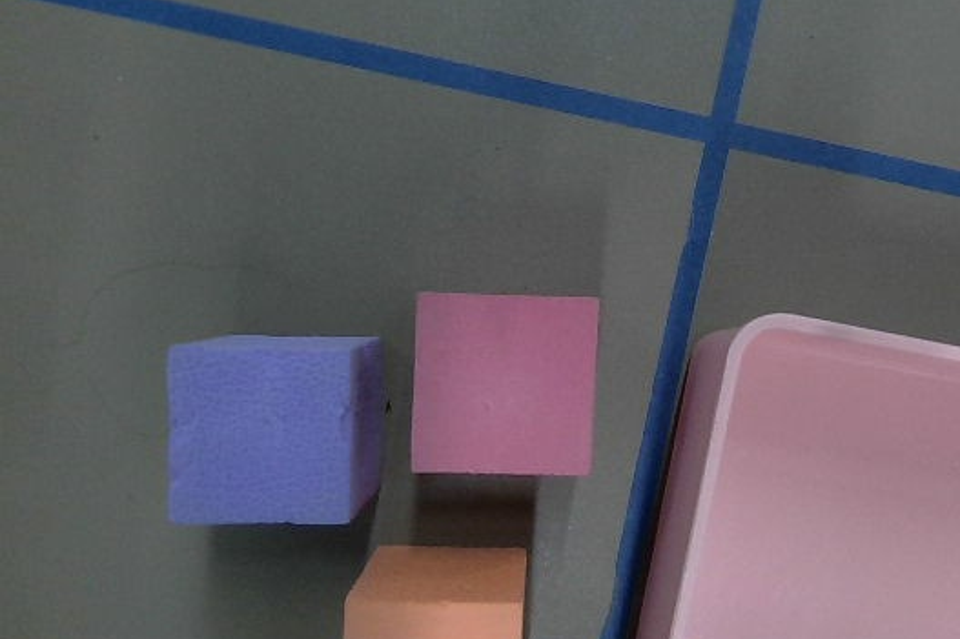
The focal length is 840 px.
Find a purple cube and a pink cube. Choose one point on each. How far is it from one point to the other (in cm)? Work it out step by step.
Purple cube: pixel (277, 417), depth ≈ 27.3 cm
Pink cube: pixel (503, 379), depth ≈ 27.6 cm
Difference across the image ≈ 7.4 cm
Depth difference = 27.6 − 27.3 = 0.3 cm
Distance = √(difference across the image² + depth difference²) = √(7.4² + 0.3²) = 7.4 cm
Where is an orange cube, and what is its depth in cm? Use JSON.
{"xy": [430, 612], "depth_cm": 28.0}
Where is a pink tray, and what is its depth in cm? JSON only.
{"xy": [908, 576], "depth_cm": 34.4}
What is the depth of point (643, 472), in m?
0.342
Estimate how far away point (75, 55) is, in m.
0.319
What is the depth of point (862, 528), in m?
0.342
